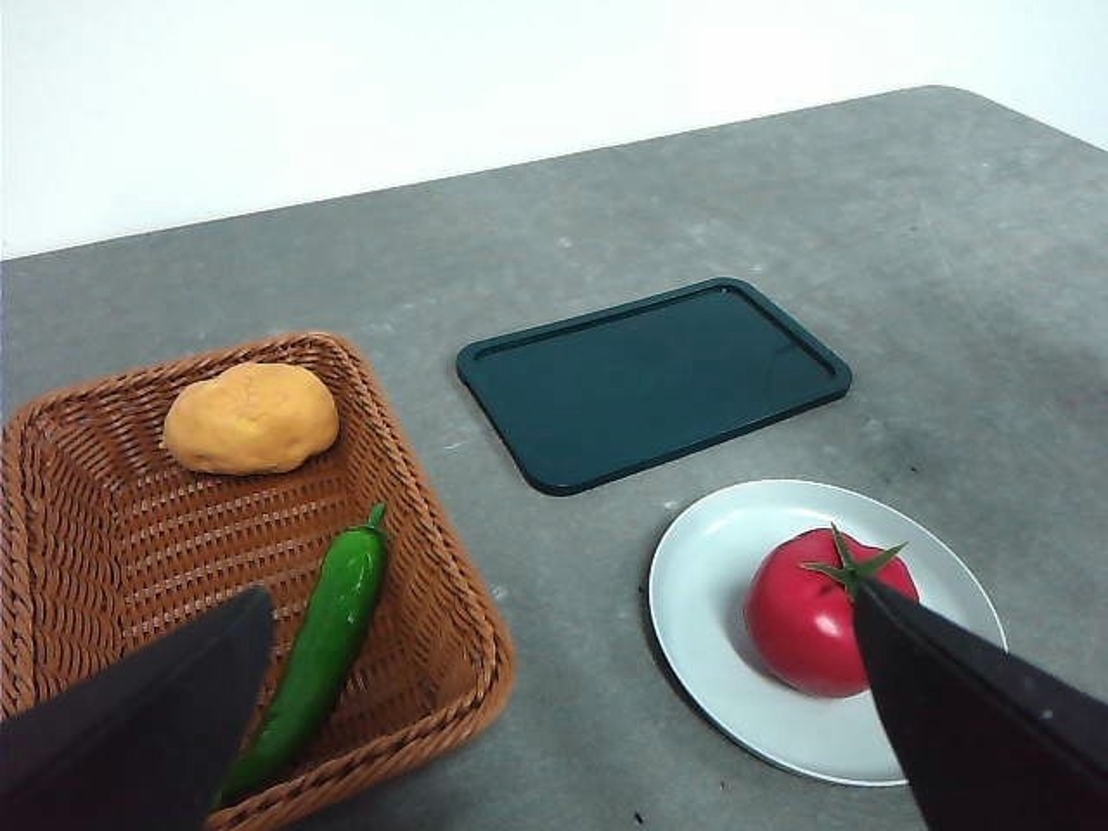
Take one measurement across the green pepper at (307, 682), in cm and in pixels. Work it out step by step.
Physical size ≈ 14.7 cm
Opposite edges: (264, 779), (385, 507)
Size in the image = √((385 - 264)² + (779 - 507)²) = 298 px
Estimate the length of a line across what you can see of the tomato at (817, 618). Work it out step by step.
Physical size ≈ 7.8 cm
Opposite edges: (781, 681), (862, 543)
Size in the image = √((862 - 781)² + (681 - 543)²) = 160 px
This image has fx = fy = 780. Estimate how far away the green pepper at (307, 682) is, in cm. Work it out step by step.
Depth = focal length · physical size / size in the image = 780 · 14.7 / 298 = 38.5 cm
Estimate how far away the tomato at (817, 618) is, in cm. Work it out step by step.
Depth = focal length · physical size / size in the image = 780 · 7.8 / 160 = 38.0 cm
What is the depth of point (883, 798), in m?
0.368
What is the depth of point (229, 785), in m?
0.310
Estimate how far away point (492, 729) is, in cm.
38.2
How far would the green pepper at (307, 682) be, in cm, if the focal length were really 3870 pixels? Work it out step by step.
Depth = focal length · physical size / size in the image = 3870 · 14.7 / 298 = 190.9 cm
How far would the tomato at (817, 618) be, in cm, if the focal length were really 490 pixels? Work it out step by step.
Depth = focal length · physical size / size in the image = 490 · 7.8 / 160 = 23.9 cm
